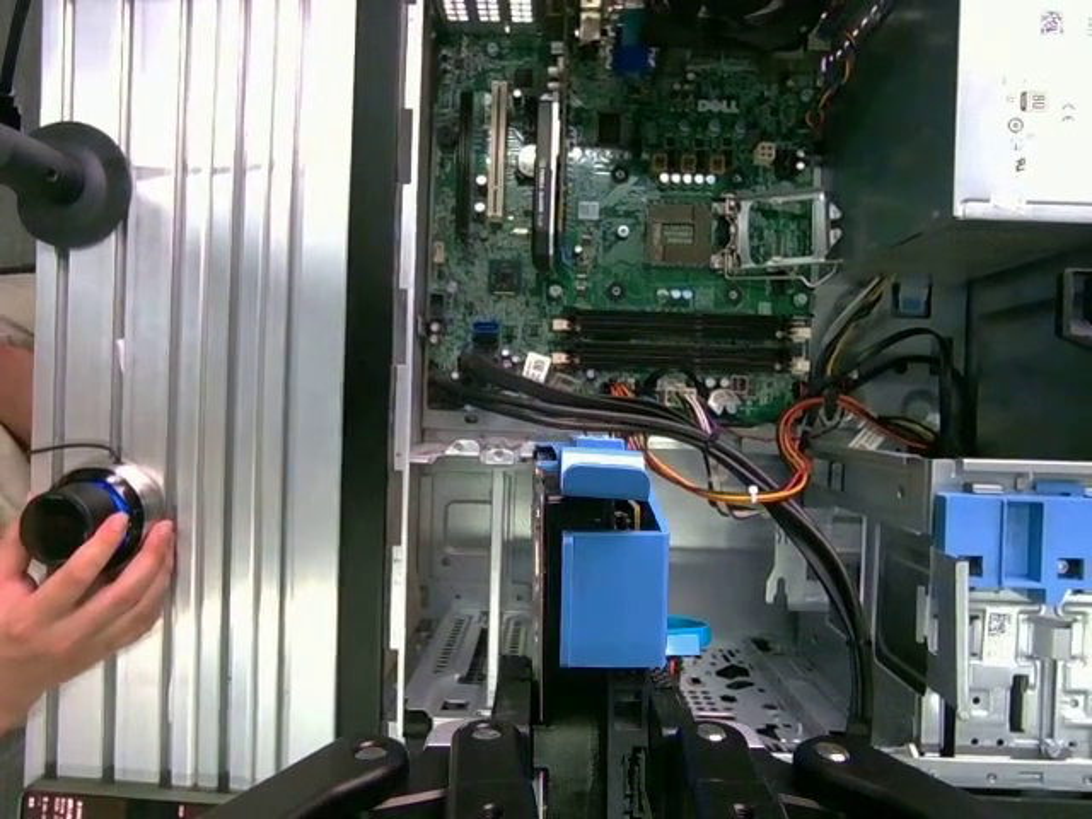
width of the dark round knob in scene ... 3.5 cm
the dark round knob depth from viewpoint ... 40.6 cm
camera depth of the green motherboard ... 43.2 cm
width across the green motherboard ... 24.3 cm
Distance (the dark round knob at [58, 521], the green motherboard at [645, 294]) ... 38.8 cm
